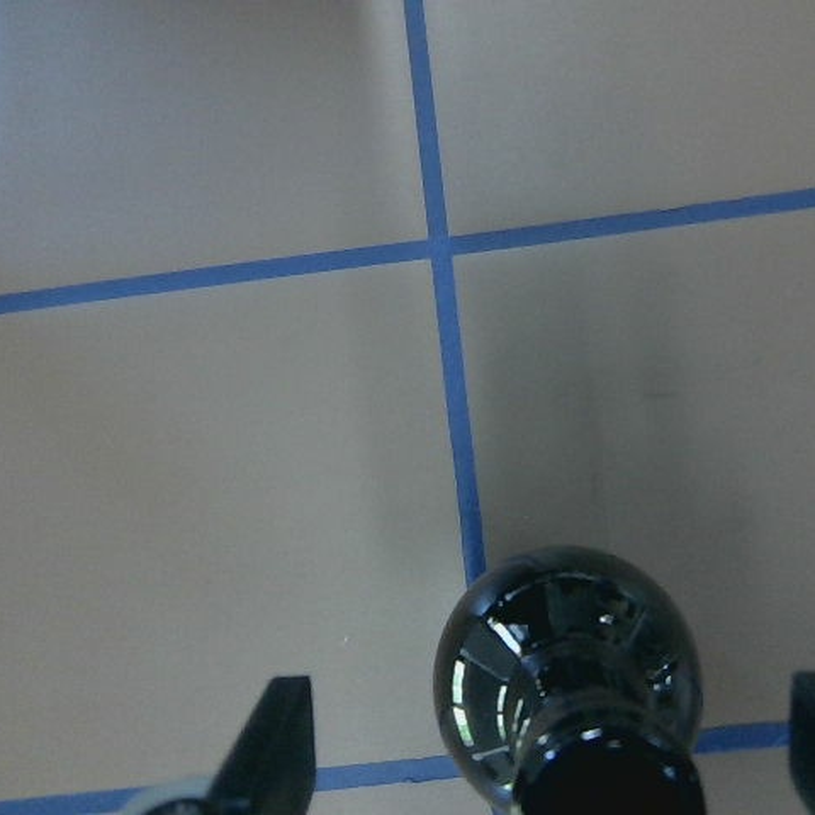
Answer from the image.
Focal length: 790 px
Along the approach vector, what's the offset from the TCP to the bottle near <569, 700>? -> Looks like 7 millimetres.
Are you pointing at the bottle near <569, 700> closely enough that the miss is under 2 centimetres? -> yep
